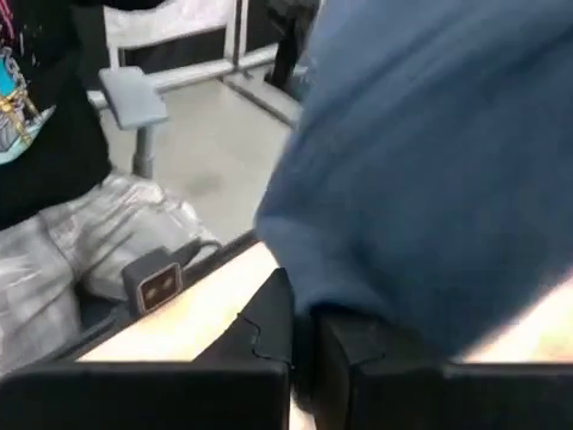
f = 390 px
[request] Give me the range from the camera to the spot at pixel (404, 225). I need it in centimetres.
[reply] 9
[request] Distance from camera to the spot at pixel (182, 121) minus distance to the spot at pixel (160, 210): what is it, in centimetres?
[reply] 157
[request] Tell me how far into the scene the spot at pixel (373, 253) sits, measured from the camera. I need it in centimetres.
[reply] 9
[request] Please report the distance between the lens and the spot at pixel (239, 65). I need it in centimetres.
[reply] 290
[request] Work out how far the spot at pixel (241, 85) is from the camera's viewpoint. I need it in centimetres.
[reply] 275
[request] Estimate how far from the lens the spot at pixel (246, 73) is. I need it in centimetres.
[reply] 292
